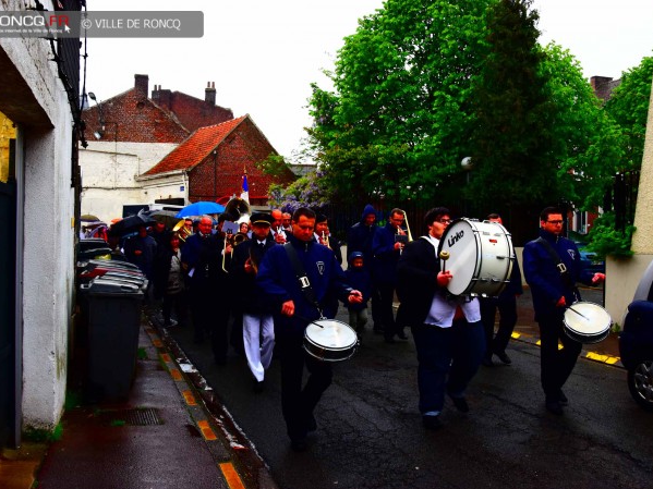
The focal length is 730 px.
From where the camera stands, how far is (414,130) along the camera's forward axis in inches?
1137

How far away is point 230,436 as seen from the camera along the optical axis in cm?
665

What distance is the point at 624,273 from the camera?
42.4 feet

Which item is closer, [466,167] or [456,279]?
[456,279]

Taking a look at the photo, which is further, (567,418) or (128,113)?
(128,113)

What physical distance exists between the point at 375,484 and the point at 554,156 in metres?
22.0

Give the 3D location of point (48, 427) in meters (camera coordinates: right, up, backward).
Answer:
(-2.27, -1.49, -6.02)

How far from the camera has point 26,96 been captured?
4924 mm

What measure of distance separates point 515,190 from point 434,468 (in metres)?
19.1

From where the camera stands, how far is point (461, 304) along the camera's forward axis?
685 cm

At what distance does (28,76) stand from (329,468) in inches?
139

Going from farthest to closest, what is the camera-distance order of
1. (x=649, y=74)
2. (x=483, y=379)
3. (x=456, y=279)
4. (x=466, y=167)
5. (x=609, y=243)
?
(x=649, y=74), (x=466, y=167), (x=609, y=243), (x=483, y=379), (x=456, y=279)

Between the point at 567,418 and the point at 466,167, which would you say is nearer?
the point at 567,418

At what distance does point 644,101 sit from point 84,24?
30.4m

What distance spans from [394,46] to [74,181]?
20898 millimetres

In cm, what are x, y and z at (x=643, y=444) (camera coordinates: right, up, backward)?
(268, -170, -616)

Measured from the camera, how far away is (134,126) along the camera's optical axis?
4595 cm

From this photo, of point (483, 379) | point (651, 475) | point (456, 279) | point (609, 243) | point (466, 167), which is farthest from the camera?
point (466, 167)

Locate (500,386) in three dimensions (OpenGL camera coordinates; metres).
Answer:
(2.02, -1.64, -8.45)

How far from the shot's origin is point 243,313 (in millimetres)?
8588

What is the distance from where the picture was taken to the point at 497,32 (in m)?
25.1

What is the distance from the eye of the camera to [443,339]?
6700 mm

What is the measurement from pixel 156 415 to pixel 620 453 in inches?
164
